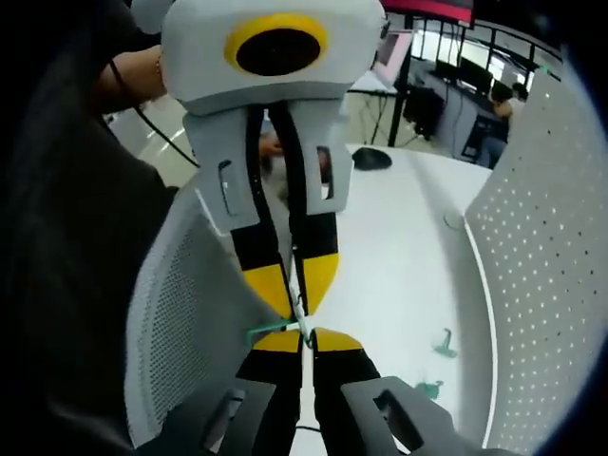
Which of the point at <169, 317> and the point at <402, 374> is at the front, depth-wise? point at <169, 317>
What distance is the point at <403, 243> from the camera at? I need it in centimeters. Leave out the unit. 32.3
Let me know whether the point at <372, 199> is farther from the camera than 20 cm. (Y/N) Y.
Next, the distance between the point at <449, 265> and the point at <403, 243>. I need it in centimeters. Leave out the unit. 10.1
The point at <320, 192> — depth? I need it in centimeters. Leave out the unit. 9.5
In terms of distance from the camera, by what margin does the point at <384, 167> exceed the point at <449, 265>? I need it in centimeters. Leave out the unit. 13.1
